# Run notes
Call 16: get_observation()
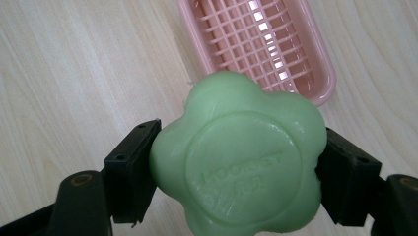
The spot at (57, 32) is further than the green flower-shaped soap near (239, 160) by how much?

119 mm

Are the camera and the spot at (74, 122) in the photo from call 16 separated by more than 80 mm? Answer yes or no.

yes

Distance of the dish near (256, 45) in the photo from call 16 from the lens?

167 mm

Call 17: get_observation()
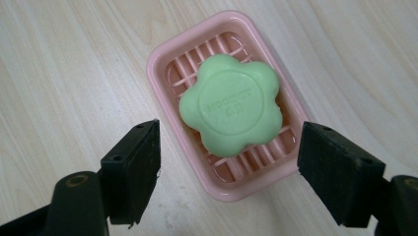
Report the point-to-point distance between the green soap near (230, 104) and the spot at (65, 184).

88 mm

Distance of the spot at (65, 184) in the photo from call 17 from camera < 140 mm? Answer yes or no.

yes

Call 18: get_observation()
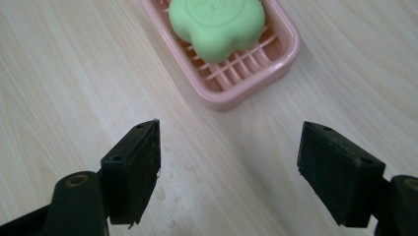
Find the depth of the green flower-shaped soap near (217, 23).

133 mm

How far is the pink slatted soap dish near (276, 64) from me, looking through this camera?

147 mm

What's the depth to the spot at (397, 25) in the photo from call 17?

168 mm

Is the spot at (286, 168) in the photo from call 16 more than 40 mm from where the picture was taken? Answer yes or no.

yes

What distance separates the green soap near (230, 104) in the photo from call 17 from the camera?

125 mm

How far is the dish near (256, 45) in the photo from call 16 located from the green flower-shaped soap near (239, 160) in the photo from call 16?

128 mm

